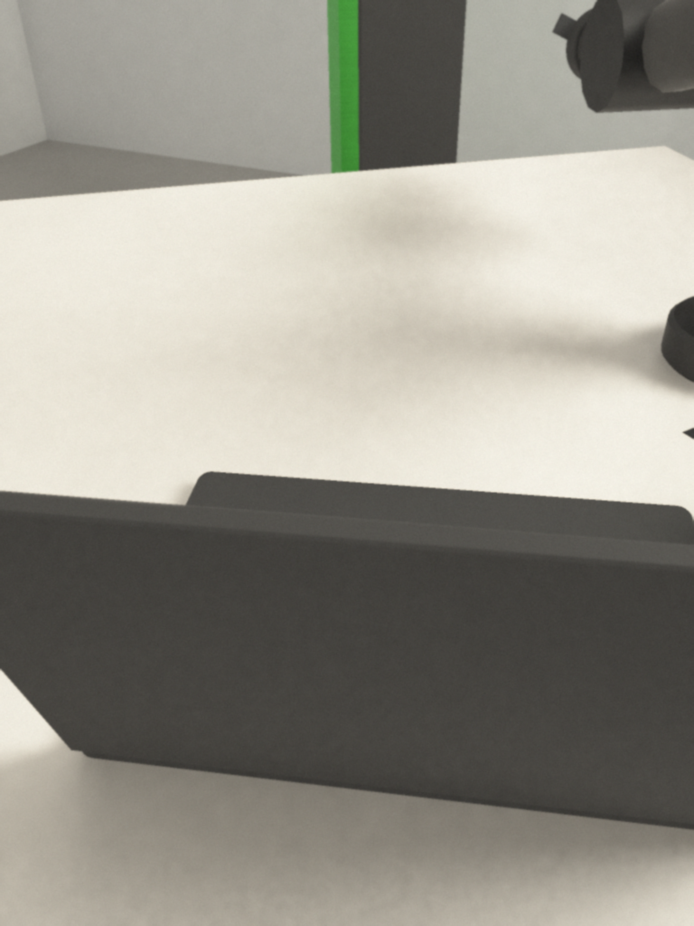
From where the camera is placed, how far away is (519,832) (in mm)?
346

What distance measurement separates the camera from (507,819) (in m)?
0.350

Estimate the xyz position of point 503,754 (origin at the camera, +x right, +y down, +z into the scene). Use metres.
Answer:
(0.059, 0.109, 0.306)

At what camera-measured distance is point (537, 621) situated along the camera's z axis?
0.741 feet

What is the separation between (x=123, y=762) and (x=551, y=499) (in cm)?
28.9

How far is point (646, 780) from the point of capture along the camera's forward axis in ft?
1.011

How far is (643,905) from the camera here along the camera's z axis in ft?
1.052

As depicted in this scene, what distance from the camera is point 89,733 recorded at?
351 mm

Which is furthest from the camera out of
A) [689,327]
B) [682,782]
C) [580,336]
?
[580,336]

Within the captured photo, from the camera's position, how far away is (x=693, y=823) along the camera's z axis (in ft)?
1.110

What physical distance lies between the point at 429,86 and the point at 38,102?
9.584ft

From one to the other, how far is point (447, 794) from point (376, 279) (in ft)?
1.850

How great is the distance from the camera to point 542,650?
0.783 feet

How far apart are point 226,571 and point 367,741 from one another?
12.4cm

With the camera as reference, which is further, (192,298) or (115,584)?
(192,298)

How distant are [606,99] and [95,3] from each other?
3.574 m

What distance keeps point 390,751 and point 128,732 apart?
0.111 metres

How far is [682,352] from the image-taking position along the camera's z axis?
2.093 ft

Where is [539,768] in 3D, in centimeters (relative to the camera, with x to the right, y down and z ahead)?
(7.4, 11.7, 31.2)

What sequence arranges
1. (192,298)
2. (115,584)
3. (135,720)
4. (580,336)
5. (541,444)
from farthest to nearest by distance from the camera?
(192,298) > (580,336) > (541,444) > (135,720) > (115,584)

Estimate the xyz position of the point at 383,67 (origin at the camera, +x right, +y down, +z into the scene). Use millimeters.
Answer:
(80, -863, 1783)

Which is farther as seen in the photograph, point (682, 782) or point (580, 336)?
point (580, 336)
